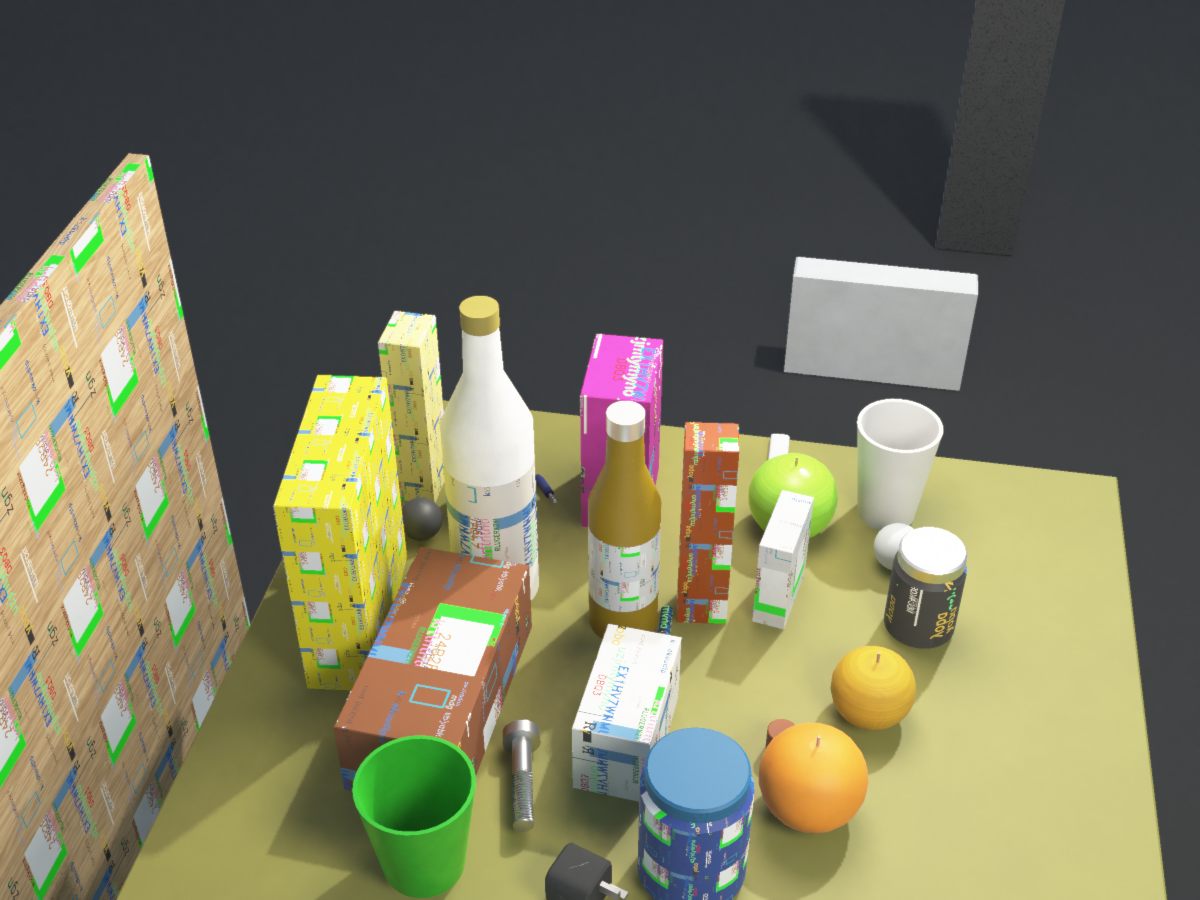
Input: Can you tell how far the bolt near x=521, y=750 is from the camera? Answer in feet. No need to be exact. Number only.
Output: 4
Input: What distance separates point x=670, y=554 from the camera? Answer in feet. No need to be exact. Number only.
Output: 5
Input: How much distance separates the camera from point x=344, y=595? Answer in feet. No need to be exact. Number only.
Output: 4
